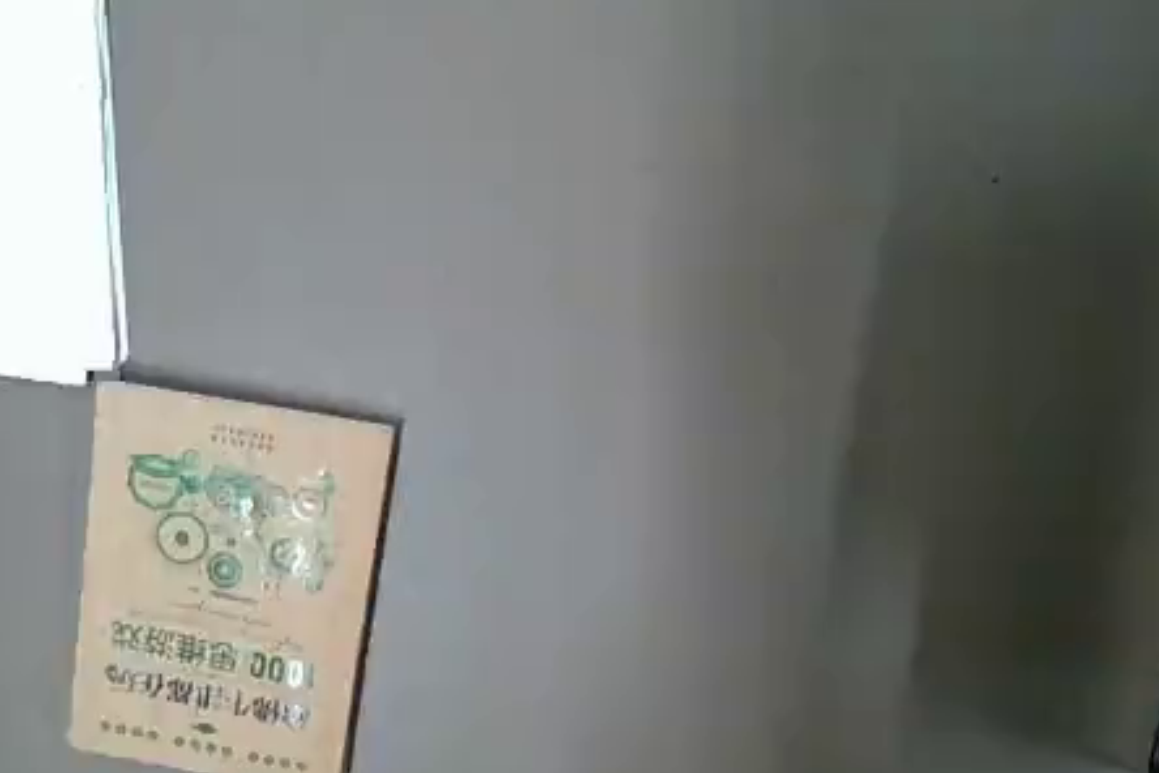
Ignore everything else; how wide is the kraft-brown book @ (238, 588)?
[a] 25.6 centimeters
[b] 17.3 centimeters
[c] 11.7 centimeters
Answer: [b]
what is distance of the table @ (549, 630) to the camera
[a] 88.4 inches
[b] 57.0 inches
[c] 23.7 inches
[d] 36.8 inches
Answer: [c]
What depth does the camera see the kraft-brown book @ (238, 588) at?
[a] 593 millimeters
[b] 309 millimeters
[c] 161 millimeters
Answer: [a]
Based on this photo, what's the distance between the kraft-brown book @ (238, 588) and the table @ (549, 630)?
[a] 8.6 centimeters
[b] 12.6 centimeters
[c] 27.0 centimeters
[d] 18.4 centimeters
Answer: [d]
